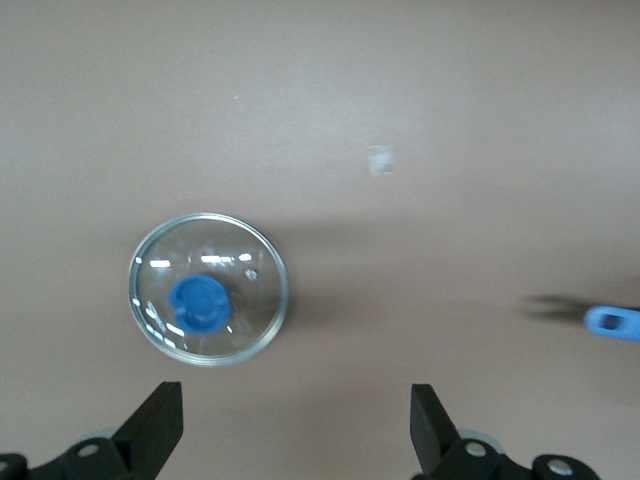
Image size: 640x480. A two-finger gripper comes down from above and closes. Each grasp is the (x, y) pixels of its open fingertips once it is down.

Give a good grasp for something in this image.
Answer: [[171, 273], [237, 317]]

